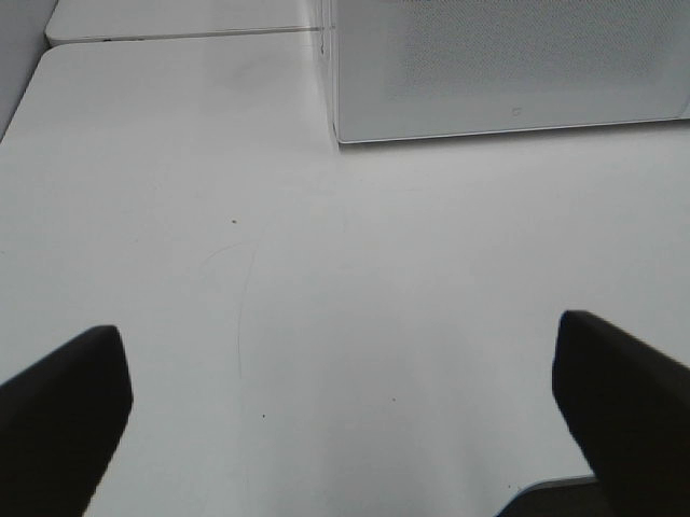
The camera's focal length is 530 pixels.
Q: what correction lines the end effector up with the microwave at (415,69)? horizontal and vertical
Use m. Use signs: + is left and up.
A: -0.070, 0.042
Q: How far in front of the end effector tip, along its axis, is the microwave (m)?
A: 0.393
